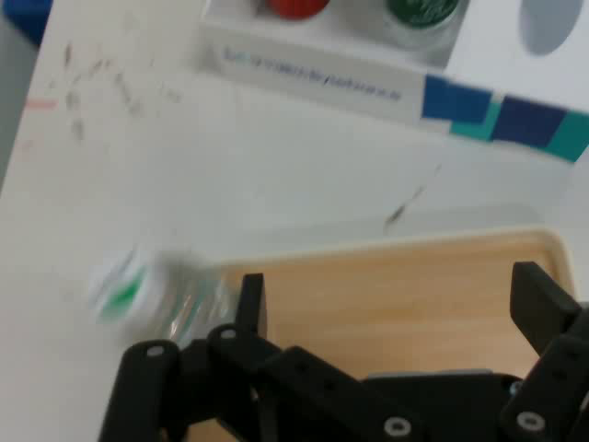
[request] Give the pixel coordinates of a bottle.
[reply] (147,296)
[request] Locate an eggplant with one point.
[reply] I can't tell, because I don't see any eggplant.
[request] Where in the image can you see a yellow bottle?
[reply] There isn't a yellow bottle in this view.
